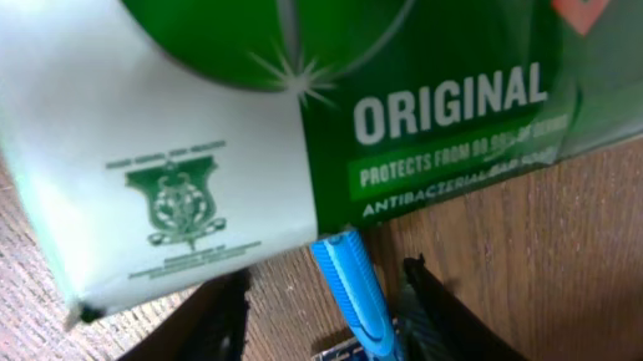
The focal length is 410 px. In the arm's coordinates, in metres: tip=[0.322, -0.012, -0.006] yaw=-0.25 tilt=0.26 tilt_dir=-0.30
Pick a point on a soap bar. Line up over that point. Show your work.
Soap bar: pixel (262, 76)
Spot straight below the gripper: (314, 262)
Gap right in the image ≈ -0.014 m
Gap up in the image ≈ 0.063 m
Image right, in the arm's axes = (cos(yaw), sin(yaw)) = (cos(-0.25), sin(-0.25)) = (0.969, -0.247)
Image up, in the arm's axes = (-sin(yaw), cos(yaw)) = (0.247, 0.969)
Move = gap right * image right + gap up * image up = -0.014 * (0.969, -0.247) + 0.063 * (0.247, 0.969) = (0.002, 0.065) m
New position = tip + move = (0.322, -0.012) + (0.002, 0.065) = (0.324, 0.053) m
Distance to move = sqrt(0.002^2 + 0.065^2) = 0.065 m
Lined up before moving (within 0.02 m)? 0.065 >= 0.02, so no
